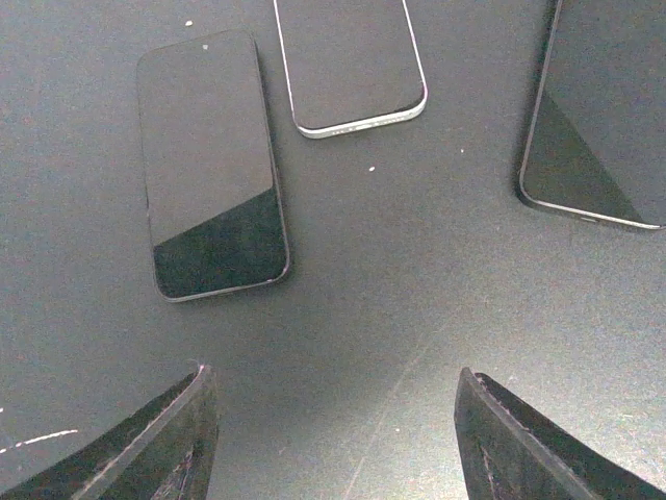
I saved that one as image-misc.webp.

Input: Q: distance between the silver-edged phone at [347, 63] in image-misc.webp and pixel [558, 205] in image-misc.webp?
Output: 13.1 cm.
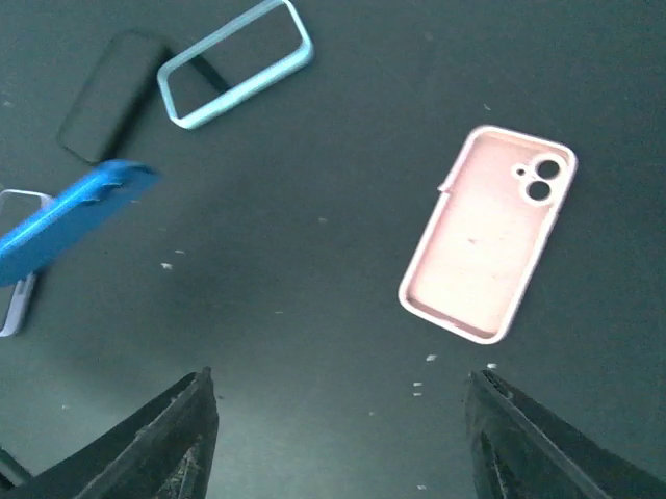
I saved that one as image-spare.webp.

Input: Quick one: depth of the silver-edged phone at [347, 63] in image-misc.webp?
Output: 22.2 cm.
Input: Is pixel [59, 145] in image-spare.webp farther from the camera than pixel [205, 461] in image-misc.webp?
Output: Yes.
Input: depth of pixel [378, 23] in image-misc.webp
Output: 22.5 cm.
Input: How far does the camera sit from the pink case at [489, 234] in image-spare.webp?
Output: 29.4 cm.
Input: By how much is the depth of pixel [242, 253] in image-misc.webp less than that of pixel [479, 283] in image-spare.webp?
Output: 8.3 cm.
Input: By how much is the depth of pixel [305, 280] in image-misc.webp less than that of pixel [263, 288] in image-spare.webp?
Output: 14.0 cm.
